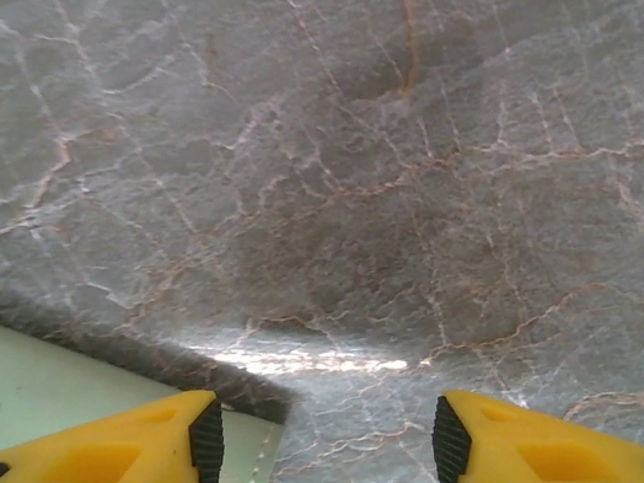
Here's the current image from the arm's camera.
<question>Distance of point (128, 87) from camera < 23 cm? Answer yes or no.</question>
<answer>Yes</answer>
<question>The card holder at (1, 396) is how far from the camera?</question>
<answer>10.9 cm</answer>
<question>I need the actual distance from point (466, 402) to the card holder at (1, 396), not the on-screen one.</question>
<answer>10.1 cm</answer>
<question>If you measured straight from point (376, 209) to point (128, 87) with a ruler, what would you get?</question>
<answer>5.9 cm</answer>
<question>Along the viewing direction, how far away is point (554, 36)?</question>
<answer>8.7 cm</answer>
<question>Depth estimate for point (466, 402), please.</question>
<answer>8.2 cm</answer>
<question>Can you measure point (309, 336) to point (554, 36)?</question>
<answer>8.0 cm</answer>
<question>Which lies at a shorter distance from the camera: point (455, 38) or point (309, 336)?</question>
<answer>Point (455, 38)</answer>
